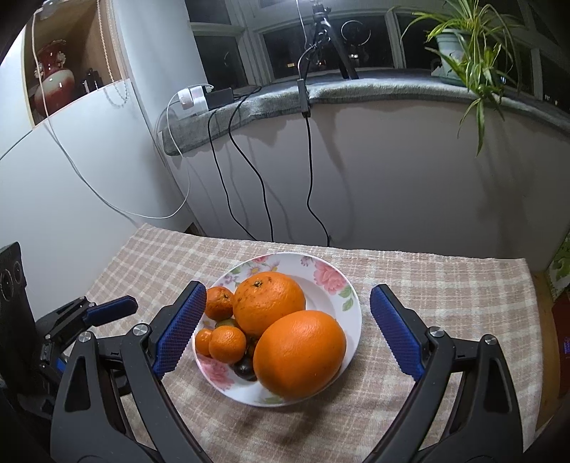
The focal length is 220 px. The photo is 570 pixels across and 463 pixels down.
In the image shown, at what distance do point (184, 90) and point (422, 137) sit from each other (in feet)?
1.638

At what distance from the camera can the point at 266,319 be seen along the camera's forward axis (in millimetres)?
177

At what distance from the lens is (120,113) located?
389mm

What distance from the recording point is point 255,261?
26.7cm

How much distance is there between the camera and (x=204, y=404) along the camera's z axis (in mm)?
160

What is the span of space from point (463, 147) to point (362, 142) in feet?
0.624

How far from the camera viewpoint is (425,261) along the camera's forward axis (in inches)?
9.43

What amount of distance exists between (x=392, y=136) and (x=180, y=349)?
388 millimetres

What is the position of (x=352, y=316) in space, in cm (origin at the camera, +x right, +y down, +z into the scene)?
(6.1, 8.5, 18.5)

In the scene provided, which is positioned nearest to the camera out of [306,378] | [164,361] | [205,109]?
[164,361]

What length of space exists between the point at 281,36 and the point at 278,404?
1302 mm

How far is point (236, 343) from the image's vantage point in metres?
0.163

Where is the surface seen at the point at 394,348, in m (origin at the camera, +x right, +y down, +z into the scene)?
(0.048, 0.054, 0.077)

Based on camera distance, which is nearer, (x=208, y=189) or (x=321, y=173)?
(x=321, y=173)

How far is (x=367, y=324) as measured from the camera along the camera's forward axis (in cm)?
20.2

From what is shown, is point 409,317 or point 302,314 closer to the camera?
point 409,317

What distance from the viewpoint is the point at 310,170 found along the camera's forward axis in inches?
16.85

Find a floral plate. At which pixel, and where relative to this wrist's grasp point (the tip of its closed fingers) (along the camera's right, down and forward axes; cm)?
(331, 274), offset (4.7, 1.6, 9.8)
